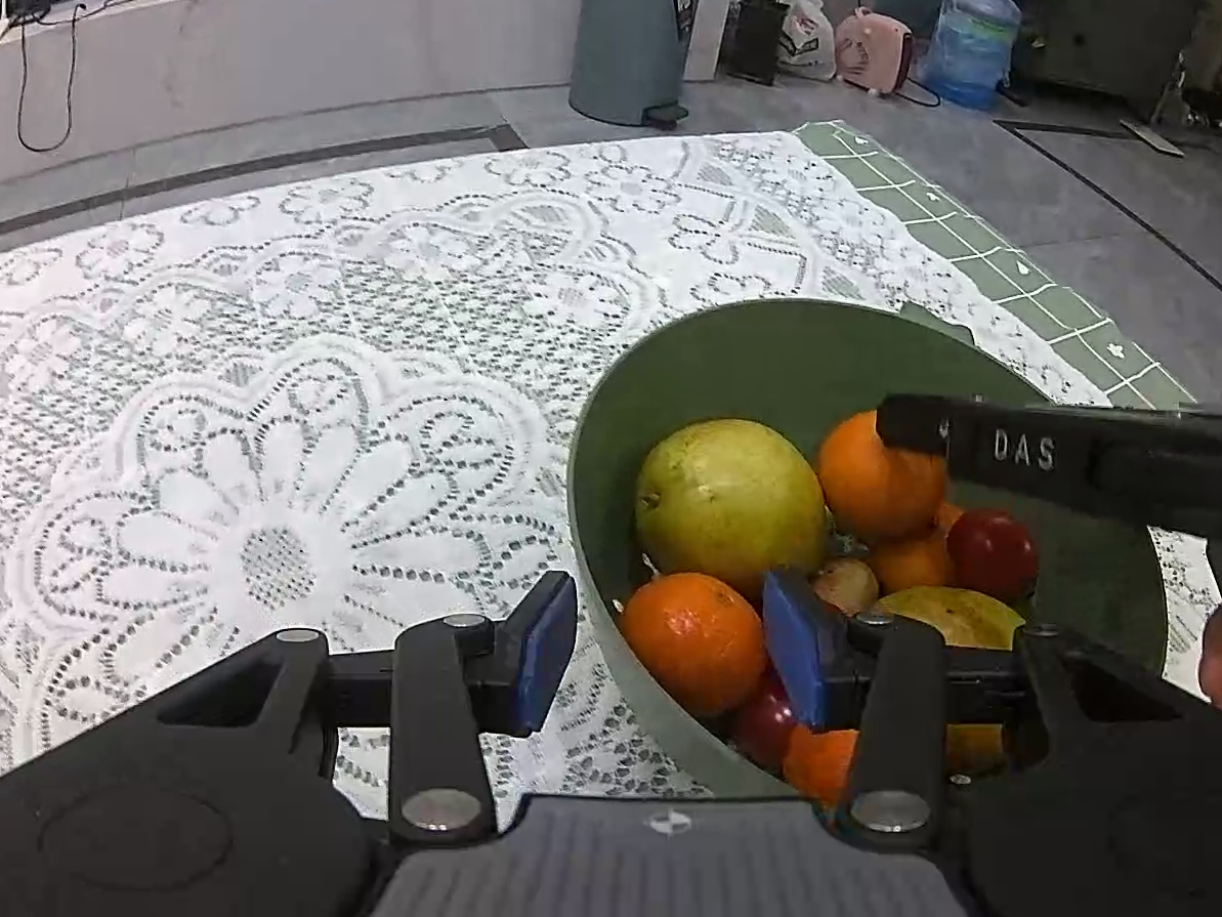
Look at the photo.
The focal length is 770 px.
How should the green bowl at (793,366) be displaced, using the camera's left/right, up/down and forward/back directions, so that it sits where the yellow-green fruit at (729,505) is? 2.9 cm left, then 4.7 cm down, then 5.6 cm back.
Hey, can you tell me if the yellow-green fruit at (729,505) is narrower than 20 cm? Yes.
